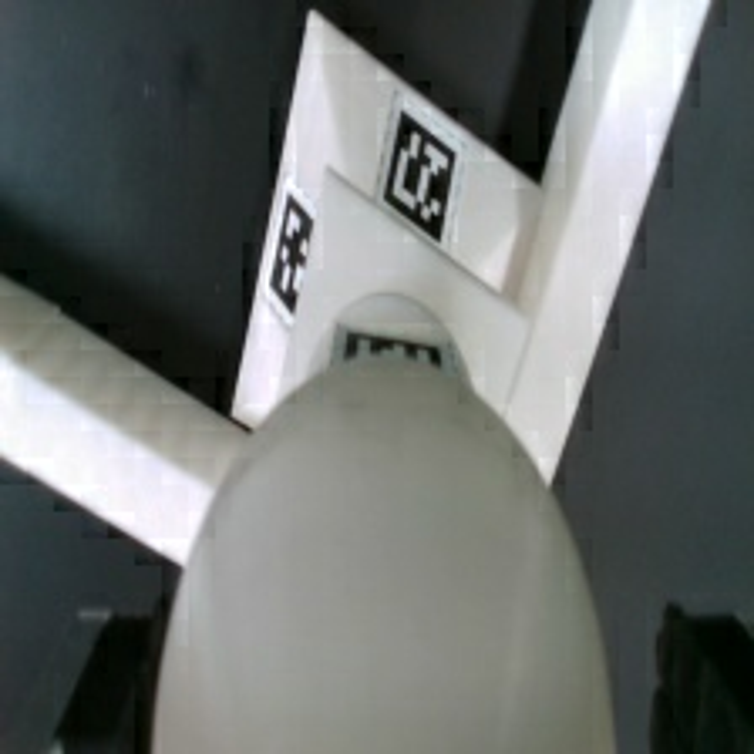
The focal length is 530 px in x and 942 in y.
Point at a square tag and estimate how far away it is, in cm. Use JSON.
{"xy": [419, 180], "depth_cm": 17.0}
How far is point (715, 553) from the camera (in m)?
0.22
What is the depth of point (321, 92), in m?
0.17
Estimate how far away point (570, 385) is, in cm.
17.2
